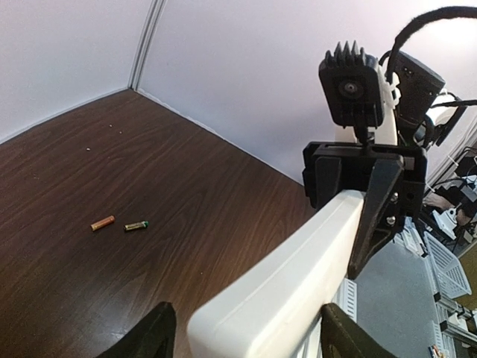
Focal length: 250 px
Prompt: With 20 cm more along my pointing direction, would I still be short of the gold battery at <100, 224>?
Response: Yep.

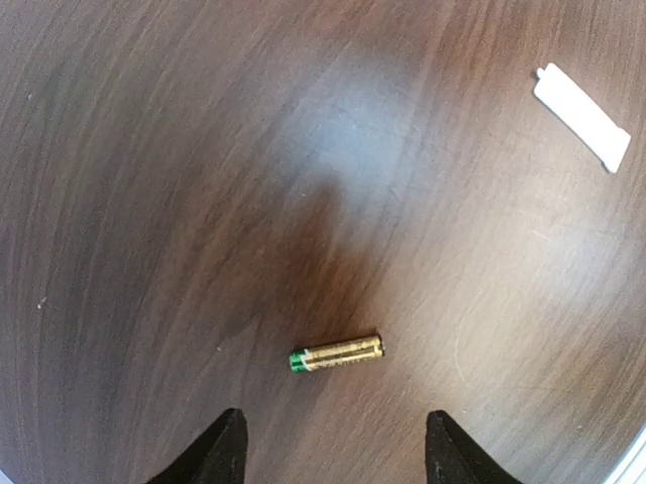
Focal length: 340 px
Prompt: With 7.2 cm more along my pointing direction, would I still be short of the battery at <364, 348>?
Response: Nope.

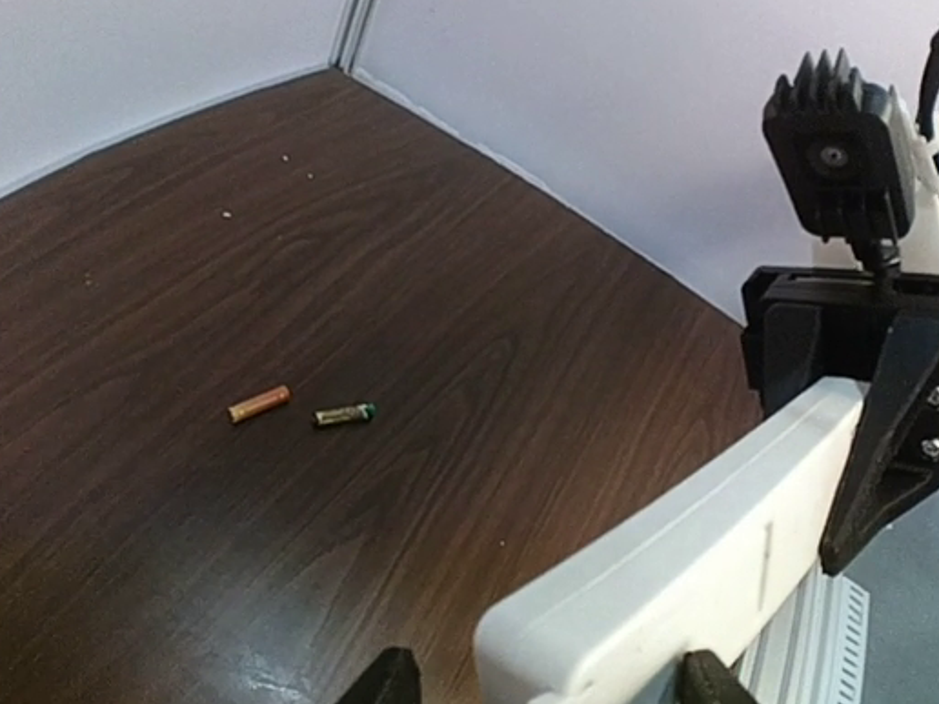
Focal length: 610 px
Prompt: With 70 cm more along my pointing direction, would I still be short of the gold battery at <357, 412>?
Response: Nope.

